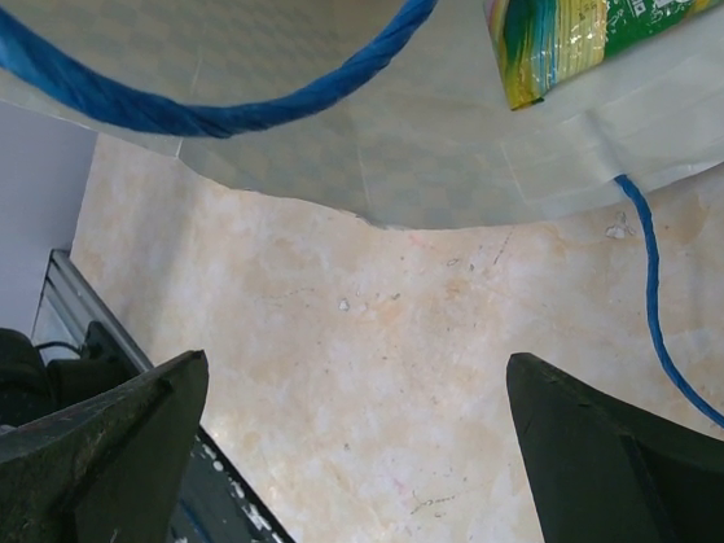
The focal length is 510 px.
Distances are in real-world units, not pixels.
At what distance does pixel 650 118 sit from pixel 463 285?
0.116 m

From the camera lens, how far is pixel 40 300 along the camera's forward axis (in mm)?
757

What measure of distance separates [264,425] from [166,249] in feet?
0.738

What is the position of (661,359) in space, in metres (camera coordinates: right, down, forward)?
(0.124, 0.036, 0.205)

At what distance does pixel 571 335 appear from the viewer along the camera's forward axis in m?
0.232

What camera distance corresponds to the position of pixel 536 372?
125mm

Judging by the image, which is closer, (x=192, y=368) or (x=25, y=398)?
(x=192, y=368)

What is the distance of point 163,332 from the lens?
0.496 m

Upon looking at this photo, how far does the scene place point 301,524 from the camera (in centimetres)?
34.0

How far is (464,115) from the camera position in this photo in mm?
280

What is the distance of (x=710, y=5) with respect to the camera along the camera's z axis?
0.198 metres

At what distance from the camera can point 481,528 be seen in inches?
9.90

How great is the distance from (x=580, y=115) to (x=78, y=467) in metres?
0.238

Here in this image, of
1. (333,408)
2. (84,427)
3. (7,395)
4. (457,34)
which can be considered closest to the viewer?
(84,427)

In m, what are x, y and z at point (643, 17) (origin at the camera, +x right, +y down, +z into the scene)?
(0.114, -0.103, 0.205)

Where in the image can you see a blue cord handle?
[220,118]

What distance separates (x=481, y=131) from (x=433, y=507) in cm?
20.5

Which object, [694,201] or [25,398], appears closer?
[694,201]
